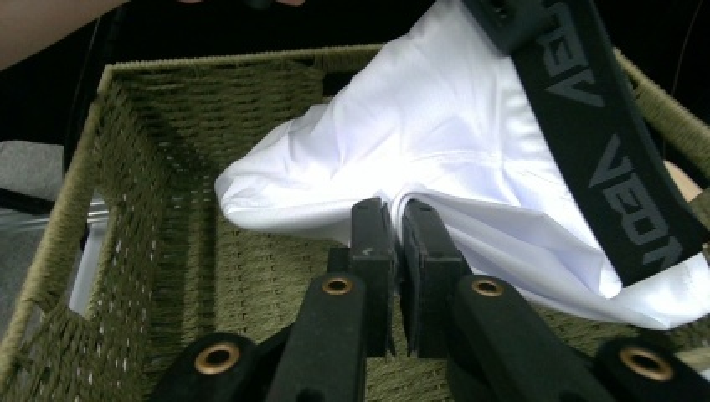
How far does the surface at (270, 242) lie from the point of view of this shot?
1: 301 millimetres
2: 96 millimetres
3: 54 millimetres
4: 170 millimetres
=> 1
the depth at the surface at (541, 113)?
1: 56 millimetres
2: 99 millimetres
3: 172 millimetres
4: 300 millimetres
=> 3
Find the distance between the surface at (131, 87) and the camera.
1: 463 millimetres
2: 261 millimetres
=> 2
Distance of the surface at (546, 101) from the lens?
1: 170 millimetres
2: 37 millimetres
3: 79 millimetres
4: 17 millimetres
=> 1
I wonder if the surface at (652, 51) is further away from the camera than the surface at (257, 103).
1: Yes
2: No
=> 1
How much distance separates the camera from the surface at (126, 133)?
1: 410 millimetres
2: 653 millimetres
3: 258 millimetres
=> 3
